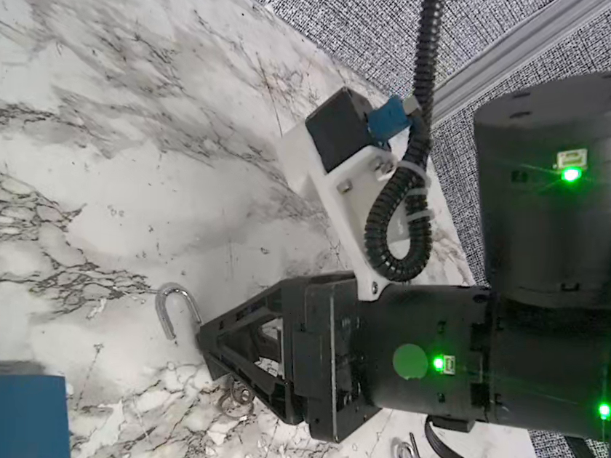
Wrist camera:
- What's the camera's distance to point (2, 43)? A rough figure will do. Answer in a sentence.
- The camera is separated from point (2, 43) by 28cm.
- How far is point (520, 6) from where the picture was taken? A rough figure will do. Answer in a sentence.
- In camera coordinates, point (520, 6) has a depth of 76cm.
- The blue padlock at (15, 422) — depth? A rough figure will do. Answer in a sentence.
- The blue padlock at (15, 422) appears at a camera distance of 18cm.
